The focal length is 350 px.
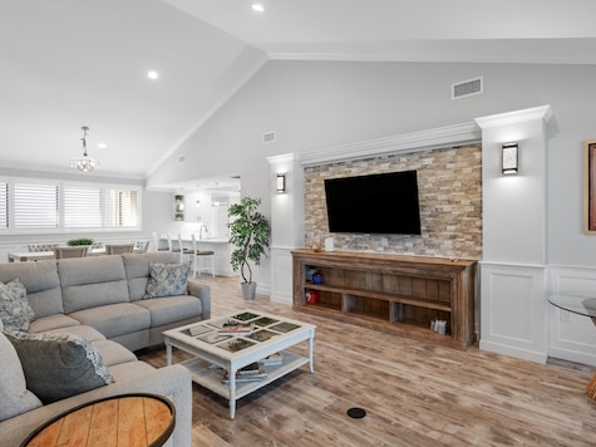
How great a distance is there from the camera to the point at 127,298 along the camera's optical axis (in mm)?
4068

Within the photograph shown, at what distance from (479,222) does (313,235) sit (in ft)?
8.39

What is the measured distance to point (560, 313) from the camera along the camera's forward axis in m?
3.39

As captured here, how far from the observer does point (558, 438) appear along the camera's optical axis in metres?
2.22

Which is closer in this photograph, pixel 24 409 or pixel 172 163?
pixel 24 409

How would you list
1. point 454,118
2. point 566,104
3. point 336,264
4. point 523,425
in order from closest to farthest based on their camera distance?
point 523,425, point 566,104, point 454,118, point 336,264

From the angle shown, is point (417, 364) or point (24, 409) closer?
point (24, 409)

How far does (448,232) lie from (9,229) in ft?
28.6

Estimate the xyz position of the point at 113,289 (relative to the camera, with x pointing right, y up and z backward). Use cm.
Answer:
(-202, -72, -399)

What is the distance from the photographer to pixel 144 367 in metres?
2.41

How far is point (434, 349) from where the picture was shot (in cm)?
374

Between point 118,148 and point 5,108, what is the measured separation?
7.17 feet

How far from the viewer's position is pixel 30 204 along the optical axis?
810cm

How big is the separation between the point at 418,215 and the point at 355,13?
2340mm

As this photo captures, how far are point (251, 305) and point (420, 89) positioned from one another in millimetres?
3954

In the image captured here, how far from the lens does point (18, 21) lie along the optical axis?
4.39m

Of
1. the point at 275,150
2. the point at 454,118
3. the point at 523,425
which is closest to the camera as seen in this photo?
the point at 523,425

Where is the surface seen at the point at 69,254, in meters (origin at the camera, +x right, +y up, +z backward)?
(-3.75, -0.50, -5.98)

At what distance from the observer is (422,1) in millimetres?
2809

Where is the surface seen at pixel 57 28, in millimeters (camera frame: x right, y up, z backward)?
(-3049, 2479, -4552)

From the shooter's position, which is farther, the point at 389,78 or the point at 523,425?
the point at 389,78

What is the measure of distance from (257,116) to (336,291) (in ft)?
11.2

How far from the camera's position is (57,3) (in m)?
4.17
